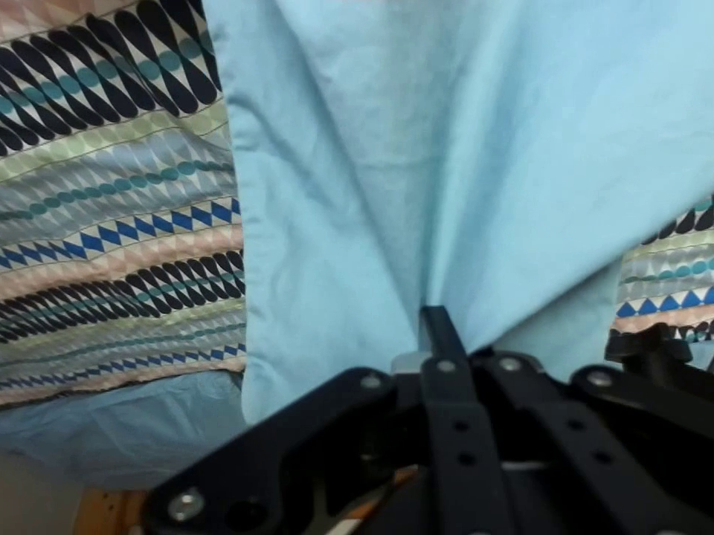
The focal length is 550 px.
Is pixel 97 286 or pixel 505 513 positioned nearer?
pixel 505 513

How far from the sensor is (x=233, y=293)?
2.341 feet

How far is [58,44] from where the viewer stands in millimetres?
417

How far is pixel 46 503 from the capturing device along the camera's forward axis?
1.14m

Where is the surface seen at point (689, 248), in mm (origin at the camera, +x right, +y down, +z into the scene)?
(371, -21, 612)

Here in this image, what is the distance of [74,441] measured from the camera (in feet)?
3.44

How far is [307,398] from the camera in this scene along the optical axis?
4.56 inches

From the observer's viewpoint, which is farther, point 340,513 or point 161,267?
point 161,267

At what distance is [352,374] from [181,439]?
1.00m

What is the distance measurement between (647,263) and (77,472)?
1152mm

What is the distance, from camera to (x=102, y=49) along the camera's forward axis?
421mm

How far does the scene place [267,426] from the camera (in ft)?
0.34

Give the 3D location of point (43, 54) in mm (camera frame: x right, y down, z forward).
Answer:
(-246, -167, 427)

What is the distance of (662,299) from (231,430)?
2.384ft

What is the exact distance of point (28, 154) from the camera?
0.51 m

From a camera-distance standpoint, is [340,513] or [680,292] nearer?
[340,513]

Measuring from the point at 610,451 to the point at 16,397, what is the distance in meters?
1.14

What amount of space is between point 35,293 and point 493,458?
30.05 inches

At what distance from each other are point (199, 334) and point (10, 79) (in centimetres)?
43.6

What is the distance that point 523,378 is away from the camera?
122 mm

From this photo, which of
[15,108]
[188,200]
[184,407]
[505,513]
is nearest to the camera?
[505,513]

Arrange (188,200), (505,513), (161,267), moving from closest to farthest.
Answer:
1. (505,513)
2. (188,200)
3. (161,267)

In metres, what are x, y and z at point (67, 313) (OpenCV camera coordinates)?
(-0.403, 0.065, 0.756)
